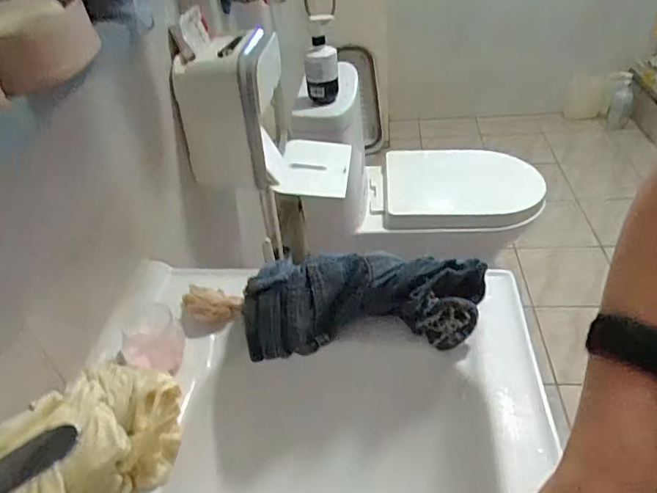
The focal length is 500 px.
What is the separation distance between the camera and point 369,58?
2.017 metres

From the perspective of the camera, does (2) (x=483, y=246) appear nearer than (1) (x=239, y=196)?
No

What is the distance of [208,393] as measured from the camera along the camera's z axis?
571 mm

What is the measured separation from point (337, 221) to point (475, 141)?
128.6 cm

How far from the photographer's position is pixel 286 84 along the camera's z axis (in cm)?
112.1

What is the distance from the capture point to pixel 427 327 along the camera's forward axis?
0.552 meters

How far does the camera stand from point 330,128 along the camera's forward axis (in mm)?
1175

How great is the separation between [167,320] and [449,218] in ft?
3.031

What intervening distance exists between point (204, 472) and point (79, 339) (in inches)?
8.30

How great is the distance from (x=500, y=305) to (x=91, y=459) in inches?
17.85

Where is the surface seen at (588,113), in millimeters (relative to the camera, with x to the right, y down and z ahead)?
(1242, -636, 2398)

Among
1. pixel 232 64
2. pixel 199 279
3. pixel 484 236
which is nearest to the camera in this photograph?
pixel 199 279

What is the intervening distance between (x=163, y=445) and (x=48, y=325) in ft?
0.684

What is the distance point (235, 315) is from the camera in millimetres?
594

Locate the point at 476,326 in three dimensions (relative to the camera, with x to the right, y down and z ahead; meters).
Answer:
(0.161, 0.086, 0.544)

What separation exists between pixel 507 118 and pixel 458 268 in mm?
1936

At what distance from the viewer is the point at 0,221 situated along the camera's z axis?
515 mm

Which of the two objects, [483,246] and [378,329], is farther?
[483,246]

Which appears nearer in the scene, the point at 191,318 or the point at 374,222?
the point at 191,318

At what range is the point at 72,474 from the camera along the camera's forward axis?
37.9 centimetres

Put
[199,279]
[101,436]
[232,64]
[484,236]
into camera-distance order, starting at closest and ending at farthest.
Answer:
[101,436]
[199,279]
[232,64]
[484,236]

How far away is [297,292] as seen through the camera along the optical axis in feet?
1.770

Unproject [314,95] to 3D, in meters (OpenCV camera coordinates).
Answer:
(-0.034, -0.359, 1.190)
